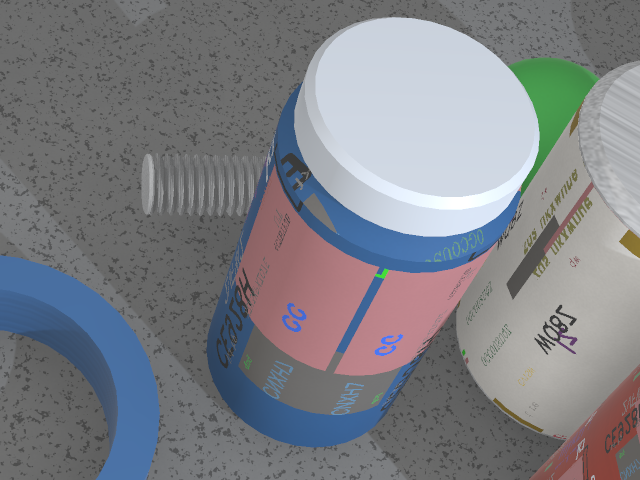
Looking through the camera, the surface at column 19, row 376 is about 36.8 cm away.
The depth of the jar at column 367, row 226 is 28.4 cm.
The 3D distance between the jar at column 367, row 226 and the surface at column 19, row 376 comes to 13.8 cm.
